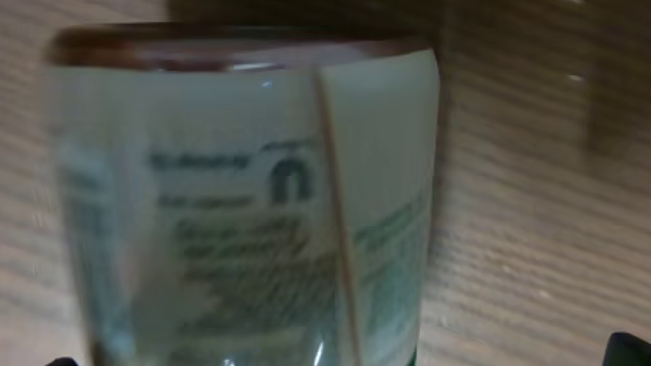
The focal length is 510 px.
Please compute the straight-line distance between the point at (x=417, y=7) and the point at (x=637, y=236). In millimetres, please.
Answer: 82 mm.
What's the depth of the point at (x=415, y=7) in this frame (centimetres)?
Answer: 11.9 cm.
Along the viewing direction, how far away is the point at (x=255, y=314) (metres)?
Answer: 0.076 m.
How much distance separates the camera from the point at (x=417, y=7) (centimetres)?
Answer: 11.8 cm.
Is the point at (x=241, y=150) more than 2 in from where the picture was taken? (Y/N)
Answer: Y.
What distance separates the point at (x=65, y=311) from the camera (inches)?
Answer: 6.0 in.
